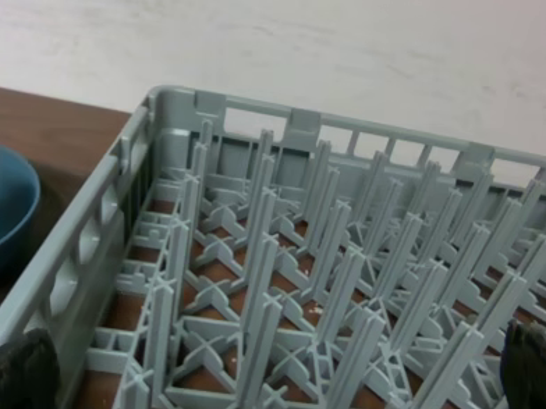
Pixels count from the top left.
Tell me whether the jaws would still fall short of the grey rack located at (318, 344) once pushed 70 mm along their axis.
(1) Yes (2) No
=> 1
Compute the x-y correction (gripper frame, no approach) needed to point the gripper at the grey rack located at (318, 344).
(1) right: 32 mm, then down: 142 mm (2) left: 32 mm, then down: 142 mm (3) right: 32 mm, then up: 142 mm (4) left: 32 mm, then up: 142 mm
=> 1
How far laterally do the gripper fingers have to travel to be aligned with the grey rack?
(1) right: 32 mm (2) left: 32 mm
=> 1
